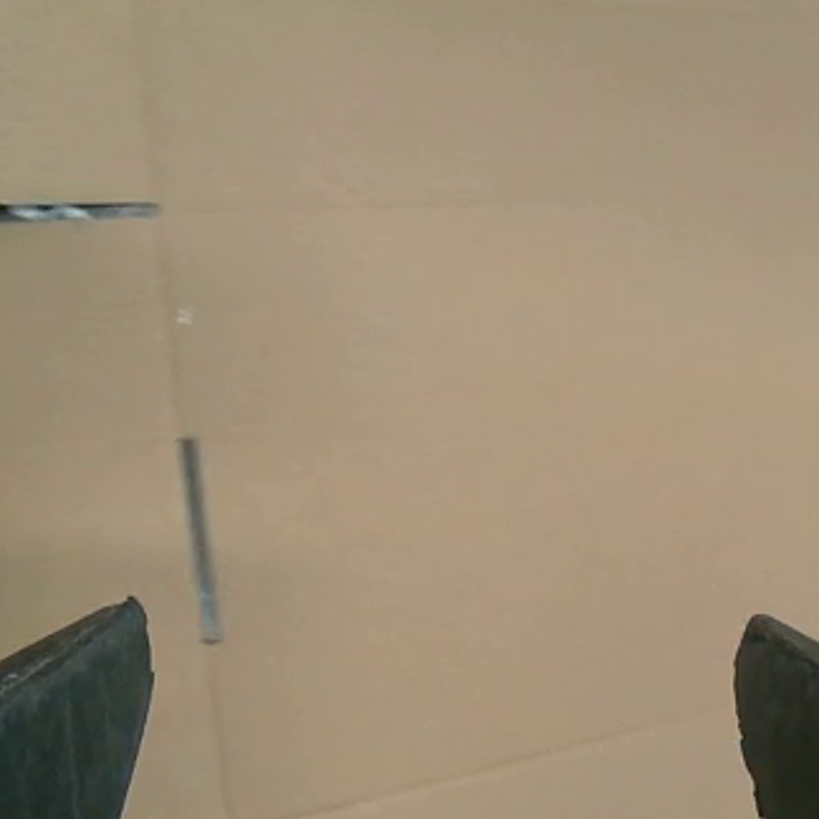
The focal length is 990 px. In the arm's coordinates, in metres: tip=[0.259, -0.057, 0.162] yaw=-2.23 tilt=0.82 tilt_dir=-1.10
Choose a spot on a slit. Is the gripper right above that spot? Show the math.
Slit: at (190, 446)
Going straight down, the gripper lands at: (227, 506)
Offset right in the image ≈ -0.010 m
Offset up in the image ≈ 0.018 m
Image right, in the arm's axes = (cos(yaw), sin(yaw)) = (cos(-2.23), sin(-2.23)) = (-0.612, -0.790)
Image up, in the arm's axes = (-sin(yaw), cos(yaw)) = (0.790, -0.612)
Move = offset right · image right + offset up · image up = -0.010 · (-0.612, -0.790) + 0.018 · (0.790, -0.612) = (0.020, -0.003) m
Target = tip + move = (0.259, -0.057) + (0.020, -0.003) = (0.279, -0.060) m
Length of the move = √(0.020² + (-0.003)²) = 0.02022 m
Lined up (within 0.02 m)? 0.02022 ≥ 0.02, so no
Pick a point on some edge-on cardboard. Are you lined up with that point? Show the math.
Edge-on cardboard: at (554, 350)
Going straight down, the gripper lands at: (227, 506)
Offset right in the image ≈ 0.104 m
Offset up in the image ≈ 0.045 m
Image right, in the arm's axes = (cos(yaw), sin(yaw)) = (cos(-2.23), sin(-2.23)) = (-0.612, -0.790)
Image up, in the arm's axes = (-sin(yaw), cos(yaw)) = (0.790, -0.612)
Move = offset right · image right + offset up · image up = 0.104 · (-0.612, -0.790) + 0.045 · (0.790, -0.612) = (-0.028, -0.110) m
Target = tip + move = (0.259, -0.057) + (-0.028, -0.110) = (0.231, -0.167) m
Length of the move = √((-0.028)² + (-0.110)²) = 0.114 m
Lined up (within 0.02 m)? 0.114 ≥ 0.02, so no
